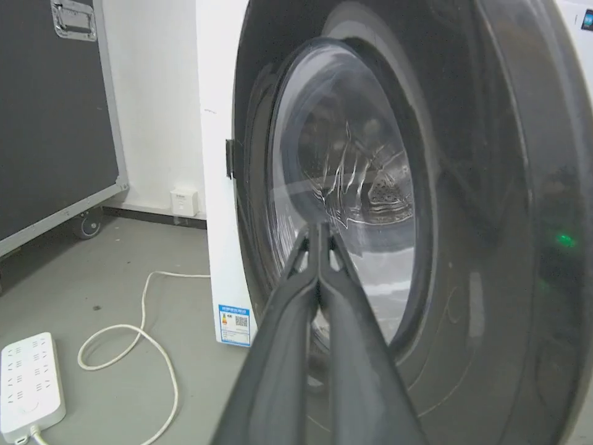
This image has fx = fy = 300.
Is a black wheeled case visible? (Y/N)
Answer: Y
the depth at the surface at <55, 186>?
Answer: 94.8 cm from the camera.
